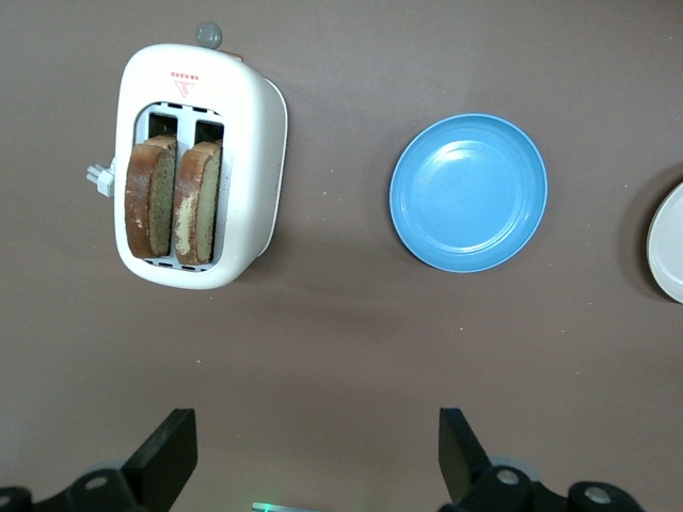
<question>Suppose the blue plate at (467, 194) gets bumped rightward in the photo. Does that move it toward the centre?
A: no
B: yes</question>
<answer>A</answer>
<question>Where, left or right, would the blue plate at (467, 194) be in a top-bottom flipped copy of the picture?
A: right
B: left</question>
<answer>A</answer>
